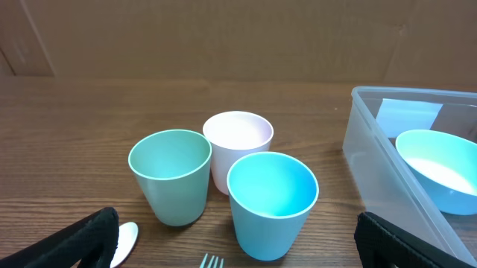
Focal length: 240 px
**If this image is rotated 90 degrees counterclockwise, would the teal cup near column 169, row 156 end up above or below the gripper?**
below

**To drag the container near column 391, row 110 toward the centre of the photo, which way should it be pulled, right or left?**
left

